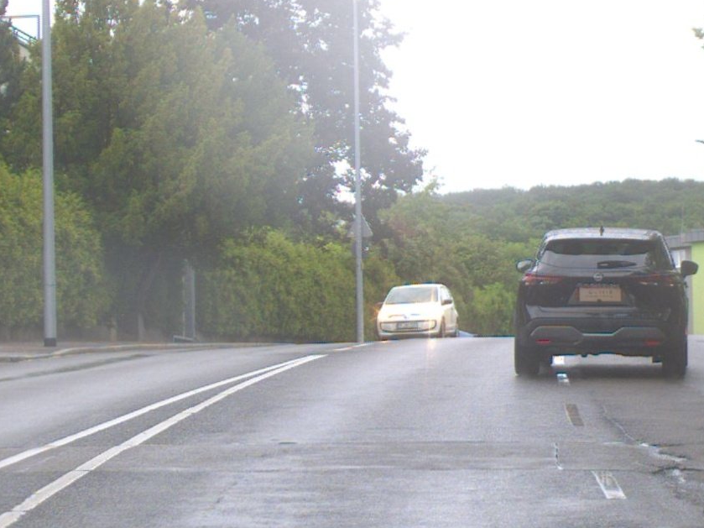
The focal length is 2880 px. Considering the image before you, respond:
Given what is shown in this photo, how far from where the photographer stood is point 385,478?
1768 cm

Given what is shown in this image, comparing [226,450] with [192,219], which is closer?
[226,450]

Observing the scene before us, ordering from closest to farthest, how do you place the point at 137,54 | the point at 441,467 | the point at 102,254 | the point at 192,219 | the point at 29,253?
1. the point at 441,467
2. the point at 29,253
3. the point at 102,254
4. the point at 137,54
5. the point at 192,219

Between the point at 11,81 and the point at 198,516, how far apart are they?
4710 centimetres

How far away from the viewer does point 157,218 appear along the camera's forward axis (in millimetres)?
60828

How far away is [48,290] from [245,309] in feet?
61.7

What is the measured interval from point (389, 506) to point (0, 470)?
3.67 m

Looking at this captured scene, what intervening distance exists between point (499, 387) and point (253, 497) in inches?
462

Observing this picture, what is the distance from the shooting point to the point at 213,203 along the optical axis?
204ft

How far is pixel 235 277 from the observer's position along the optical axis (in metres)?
72.9

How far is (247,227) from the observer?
211ft

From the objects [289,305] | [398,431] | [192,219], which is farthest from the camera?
[289,305]

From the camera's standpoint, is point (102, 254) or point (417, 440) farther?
point (102, 254)

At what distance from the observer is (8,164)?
203 ft

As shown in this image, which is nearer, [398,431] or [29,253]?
[398,431]

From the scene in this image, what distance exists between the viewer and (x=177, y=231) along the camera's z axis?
6418 cm

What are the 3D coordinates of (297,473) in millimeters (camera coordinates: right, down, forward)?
(-354, 1346, 18654)

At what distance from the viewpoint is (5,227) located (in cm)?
5079

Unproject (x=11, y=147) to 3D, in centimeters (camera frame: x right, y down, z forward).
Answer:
(-716, -244, 6040)

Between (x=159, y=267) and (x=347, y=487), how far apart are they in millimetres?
47522

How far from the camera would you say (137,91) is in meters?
62.8

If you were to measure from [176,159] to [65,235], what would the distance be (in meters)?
5.86

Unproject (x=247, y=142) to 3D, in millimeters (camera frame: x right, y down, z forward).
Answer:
(-2338, -2725, 64645)
